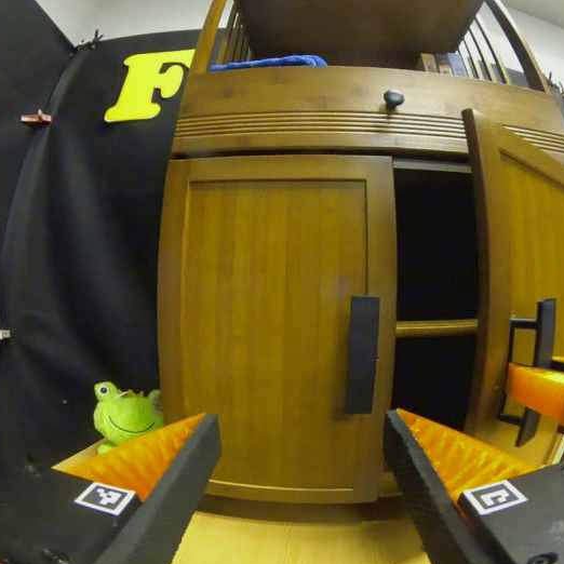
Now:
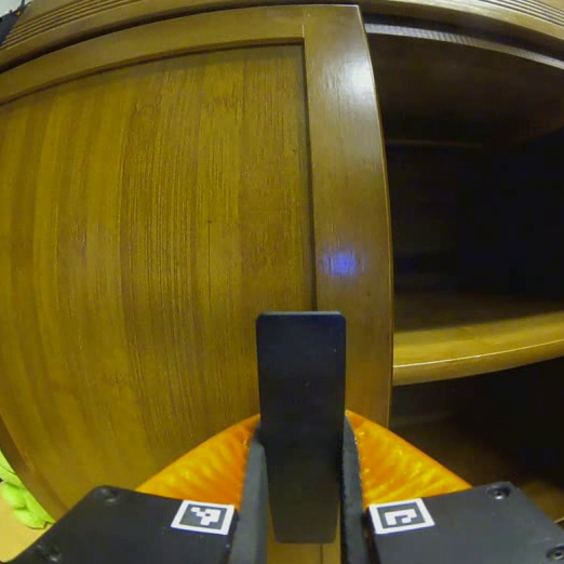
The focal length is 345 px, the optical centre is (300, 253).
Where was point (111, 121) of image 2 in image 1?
[277, 211]
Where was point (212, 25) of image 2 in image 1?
[324, 164]
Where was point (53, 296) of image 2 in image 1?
[241, 294]
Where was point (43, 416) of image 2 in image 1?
[213, 362]
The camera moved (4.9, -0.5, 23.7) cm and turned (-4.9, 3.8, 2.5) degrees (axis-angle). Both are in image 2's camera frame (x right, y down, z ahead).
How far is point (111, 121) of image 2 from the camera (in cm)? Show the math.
Same point in image 1: (277, 211)
Lens distortion: too large to triangulate
Depth ≈ 16.0 cm
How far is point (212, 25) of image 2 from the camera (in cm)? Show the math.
Same point in image 1: (324, 164)
Lens distortion: too large to triangulate
Depth ≈ 15.7 cm
